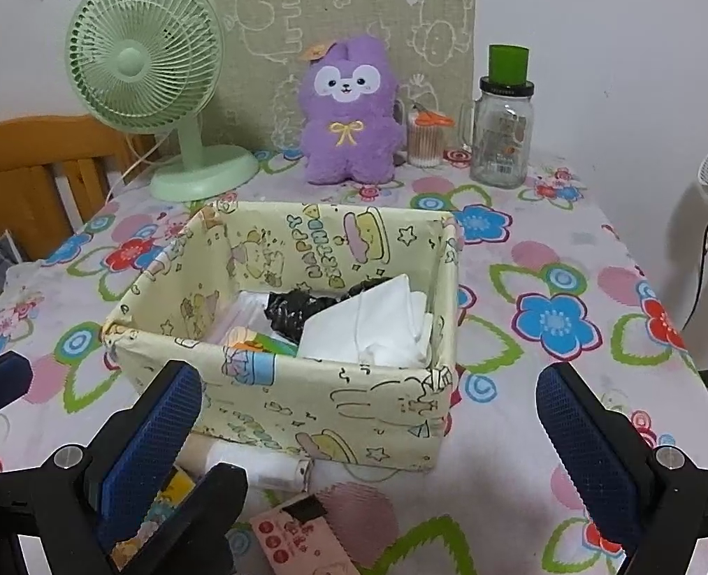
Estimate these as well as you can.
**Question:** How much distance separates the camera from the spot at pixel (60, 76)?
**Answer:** 24.3 inches

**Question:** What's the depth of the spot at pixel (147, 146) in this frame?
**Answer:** 26.6 inches

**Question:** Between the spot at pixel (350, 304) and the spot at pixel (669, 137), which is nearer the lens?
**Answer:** the spot at pixel (350, 304)

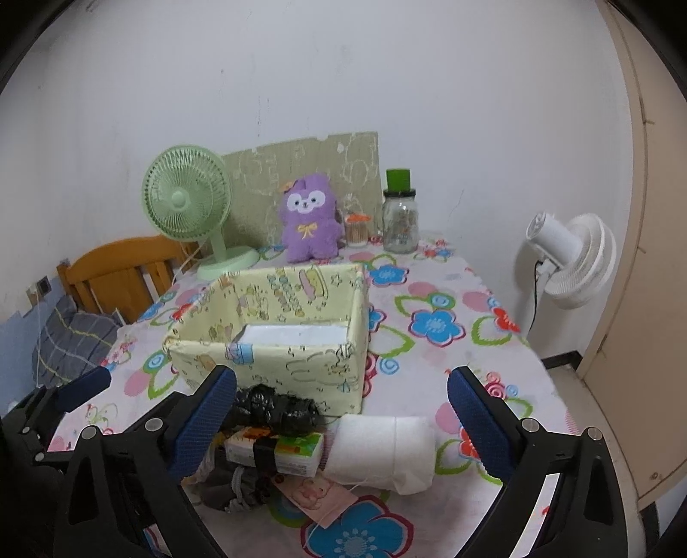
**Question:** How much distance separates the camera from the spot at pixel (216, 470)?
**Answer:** 6.5 inches

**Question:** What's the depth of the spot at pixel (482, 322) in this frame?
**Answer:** 13.3 inches

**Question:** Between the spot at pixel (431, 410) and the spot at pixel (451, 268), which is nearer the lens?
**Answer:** the spot at pixel (431, 410)

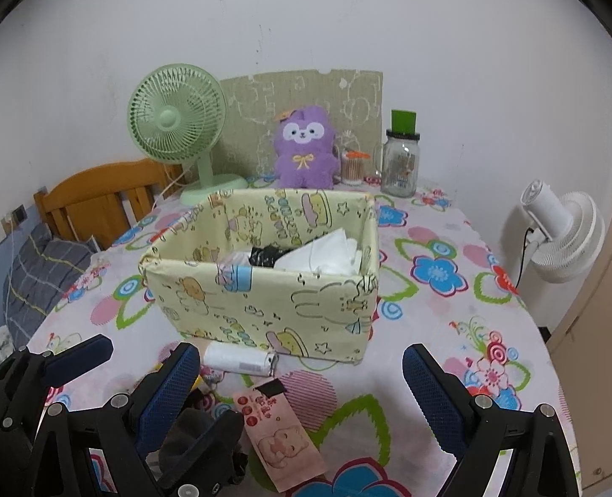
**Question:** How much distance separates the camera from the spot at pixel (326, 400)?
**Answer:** 7.1 inches

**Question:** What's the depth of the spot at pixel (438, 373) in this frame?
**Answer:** 3.1 inches

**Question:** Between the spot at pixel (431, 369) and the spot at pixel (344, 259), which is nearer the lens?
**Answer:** the spot at pixel (431, 369)

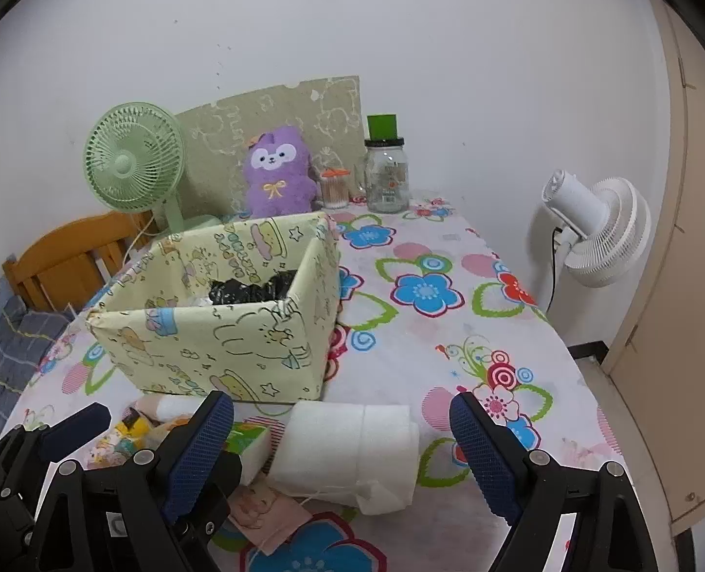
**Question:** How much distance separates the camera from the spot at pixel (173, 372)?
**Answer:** 7.8 inches

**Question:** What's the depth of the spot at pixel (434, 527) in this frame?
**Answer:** 5.0 inches

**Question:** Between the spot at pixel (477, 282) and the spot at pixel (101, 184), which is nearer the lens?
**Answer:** the spot at pixel (477, 282)

